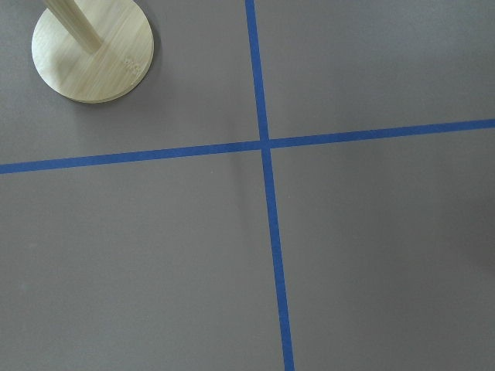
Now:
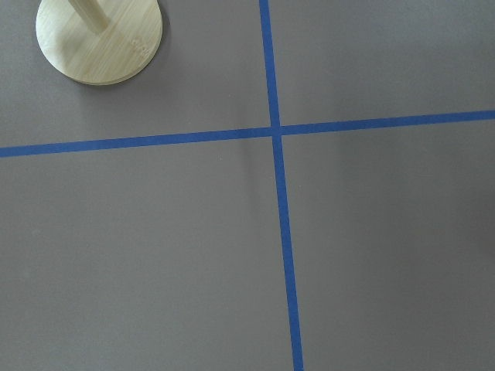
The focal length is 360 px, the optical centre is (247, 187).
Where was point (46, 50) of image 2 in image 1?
[41, 70]
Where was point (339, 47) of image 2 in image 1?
[325, 62]
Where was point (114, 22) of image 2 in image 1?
[107, 43]
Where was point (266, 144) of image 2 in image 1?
[256, 157]
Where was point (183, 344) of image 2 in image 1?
[177, 354]
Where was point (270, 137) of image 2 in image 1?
[259, 151]
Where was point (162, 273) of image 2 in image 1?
[156, 284]
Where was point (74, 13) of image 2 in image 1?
[68, 34]
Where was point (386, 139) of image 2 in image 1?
[372, 150]
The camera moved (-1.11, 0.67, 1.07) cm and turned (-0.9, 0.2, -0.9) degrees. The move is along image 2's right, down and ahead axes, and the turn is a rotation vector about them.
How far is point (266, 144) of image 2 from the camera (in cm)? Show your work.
Match in image 1: (256, 157)
Lens distortion: small
With the camera's turn undone = (256, 157) rotated by (0.9, -0.2, 0.9) degrees = (255, 151)
Disparity in x = 255 - 266 = -11 px
Pixels from centre = 255 - 247 = 8 px
Depth = (focal length * move right - pixels from centre * move ahead) / disparity = (360 * (-1.11) - 8 * 1.07) / (-11) = (-399.6 - 8.56) / (-11) = -408.16 / (-11) = 37.1 cm
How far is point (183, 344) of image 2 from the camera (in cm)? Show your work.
Match in image 1: (177, 354)
Lens distortion: small
With the camera's turn undone = (177, 354) rotated by (0.9, -0.2, 0.9) degrees = (174, 346)
Disparity in x = 174 - 183 = -9 px, too small to triangulate
Depth by eye ~ 35.9 cm
